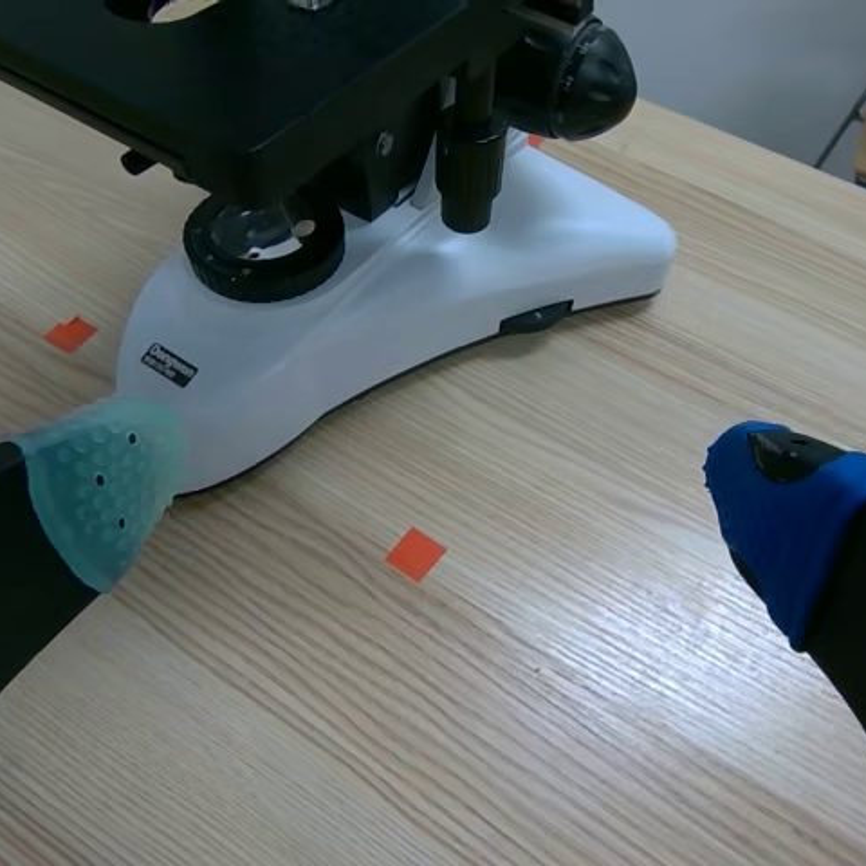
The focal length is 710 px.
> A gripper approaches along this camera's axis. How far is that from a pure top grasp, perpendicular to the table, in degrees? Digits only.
33
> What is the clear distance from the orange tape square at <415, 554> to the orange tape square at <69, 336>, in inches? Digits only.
7.7
